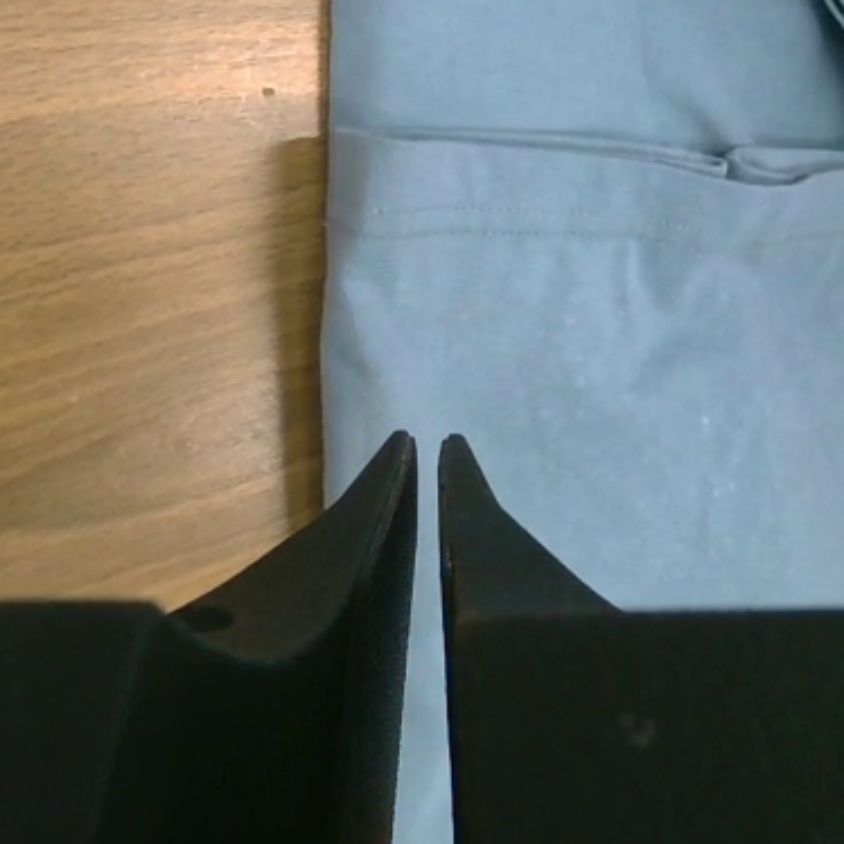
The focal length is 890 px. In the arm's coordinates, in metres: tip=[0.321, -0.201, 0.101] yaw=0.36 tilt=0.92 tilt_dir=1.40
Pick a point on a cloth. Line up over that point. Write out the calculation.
Cloth: pixel (648, 217)
Where the gripper would land: (247, 381)
Gap right in the picture ≈ 0.128 m
Gap up in the picture ≈ 0.042 m
Picture right, in the arm's axes = (cos(yaw), sin(yaw)) = (cos(0.36), sin(0.36)) = (0.936, 0.352)
Picture up, in the arm's axes = (-sin(yaw), cos(yaw)) = (-0.352, 0.936)
Move = gap right · picture right + gap up · picture up = 0.128 · (0.936, 0.352) + 0.042 · (-0.352, 0.936) = (0.105, 0.084) m
Target = tip + move = (0.321, -0.201) + (0.105, 0.084) = (0.426, -0.117) m
Length of the move = √(0.105² + 0.084²) = 0.134 m
Lined up to begin with (within 0.02 m)? 0.134 ≥ 0.02, so no
